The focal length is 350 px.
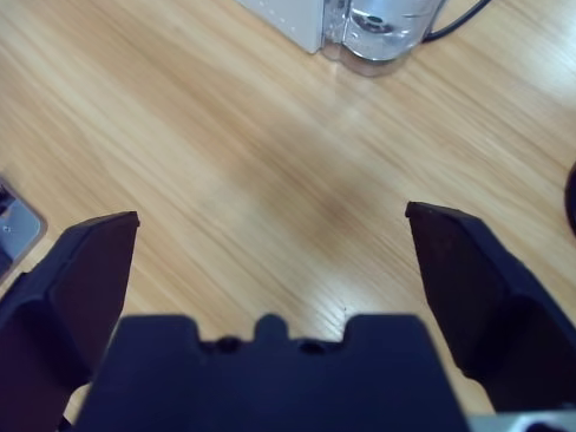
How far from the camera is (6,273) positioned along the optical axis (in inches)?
11.67

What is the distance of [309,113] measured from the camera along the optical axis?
1.022ft

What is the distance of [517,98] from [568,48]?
2.51 inches

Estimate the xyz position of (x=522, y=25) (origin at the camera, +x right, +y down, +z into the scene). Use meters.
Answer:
(0.201, -0.164, 0.315)

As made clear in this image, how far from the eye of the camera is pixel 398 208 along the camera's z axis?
0.297m

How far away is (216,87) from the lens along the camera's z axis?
31.9cm

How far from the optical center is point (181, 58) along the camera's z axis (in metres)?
0.324

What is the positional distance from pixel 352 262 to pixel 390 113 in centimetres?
13.1

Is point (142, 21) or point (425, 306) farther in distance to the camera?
point (142, 21)

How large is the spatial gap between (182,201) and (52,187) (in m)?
0.124

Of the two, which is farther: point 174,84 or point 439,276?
point 174,84

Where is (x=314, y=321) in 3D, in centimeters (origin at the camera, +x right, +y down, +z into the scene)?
(2.2, 8.7, 28.5)

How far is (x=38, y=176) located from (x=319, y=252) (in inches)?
10.48

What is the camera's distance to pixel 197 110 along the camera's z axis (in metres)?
0.317

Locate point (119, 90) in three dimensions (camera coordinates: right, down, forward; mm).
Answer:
(-156, -117, 323)

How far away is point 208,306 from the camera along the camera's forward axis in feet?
0.954

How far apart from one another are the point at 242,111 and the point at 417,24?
0.489 ft

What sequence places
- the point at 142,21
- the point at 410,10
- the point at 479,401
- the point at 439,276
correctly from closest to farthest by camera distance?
1. the point at 439,276
2. the point at 410,10
3. the point at 479,401
4. the point at 142,21

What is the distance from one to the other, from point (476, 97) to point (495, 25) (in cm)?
6.8

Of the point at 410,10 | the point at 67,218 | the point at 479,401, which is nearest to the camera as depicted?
the point at 410,10

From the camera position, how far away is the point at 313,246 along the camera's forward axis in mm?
295

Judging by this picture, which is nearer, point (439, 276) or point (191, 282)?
point (439, 276)

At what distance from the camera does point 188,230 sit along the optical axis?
0.987 feet
